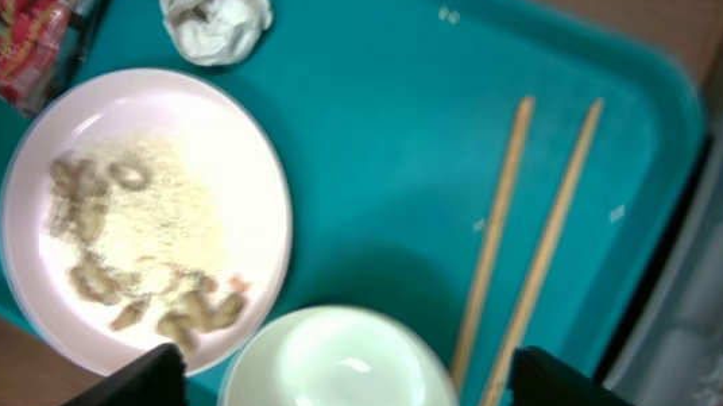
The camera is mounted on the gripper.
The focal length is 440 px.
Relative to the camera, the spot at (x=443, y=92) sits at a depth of 10.2 inches.
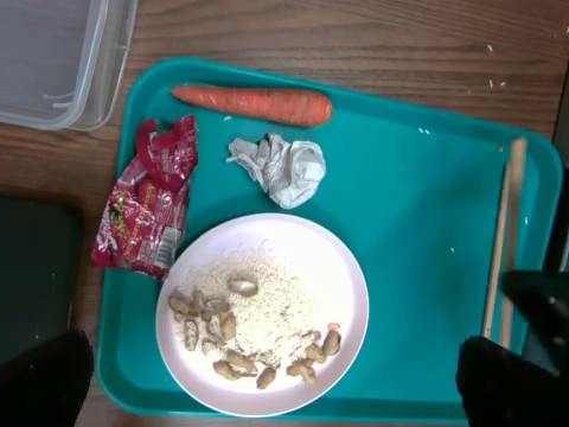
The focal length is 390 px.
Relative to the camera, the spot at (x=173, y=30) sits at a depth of 12.1 inches.
